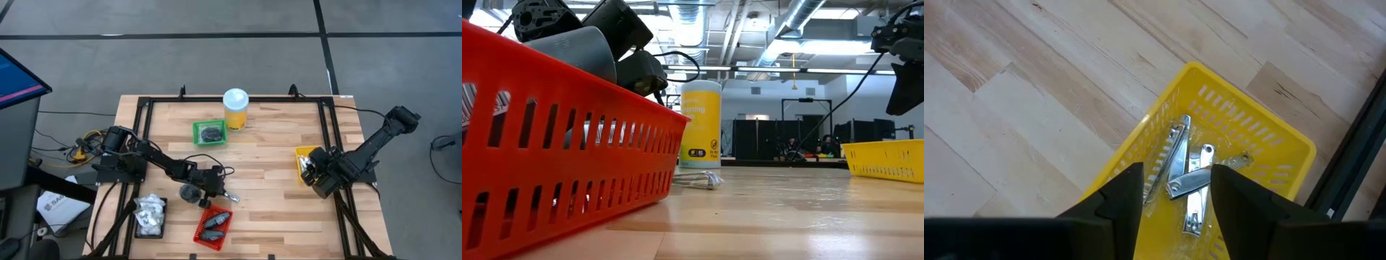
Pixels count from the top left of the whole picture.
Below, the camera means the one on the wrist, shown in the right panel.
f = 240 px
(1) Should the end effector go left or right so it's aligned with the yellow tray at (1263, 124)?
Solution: Right
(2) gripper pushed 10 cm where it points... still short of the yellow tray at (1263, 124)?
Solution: Nope
